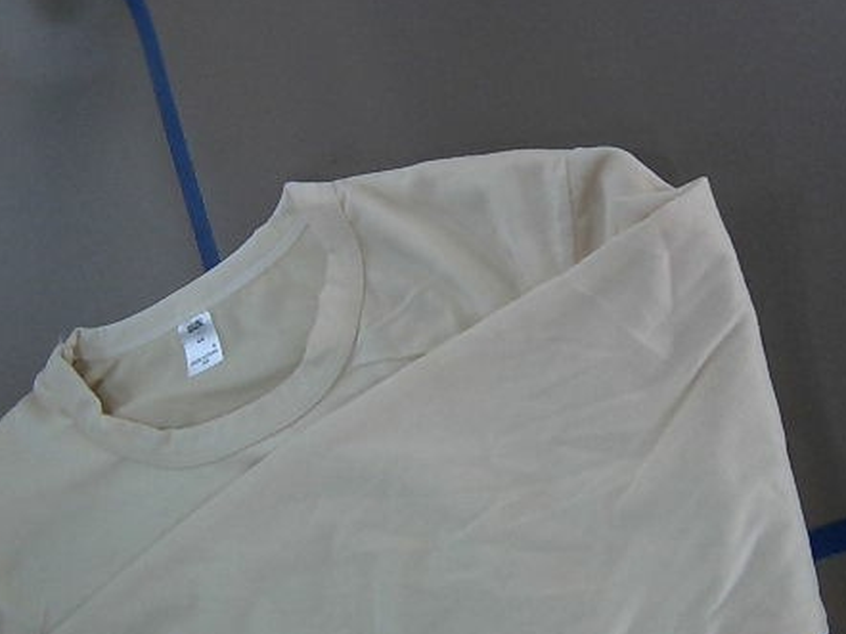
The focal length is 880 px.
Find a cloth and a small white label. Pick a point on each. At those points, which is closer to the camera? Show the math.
Cloth: pixel (471, 475), depth ≈ 32.8 cm
Small white label: pixel (200, 338), depth ≈ 40.5 cm
Compare the depths: 32.8 < 40.5
Closer to the camera: cloth
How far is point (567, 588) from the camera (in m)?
0.309
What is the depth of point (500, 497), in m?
0.322
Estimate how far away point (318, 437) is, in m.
0.366
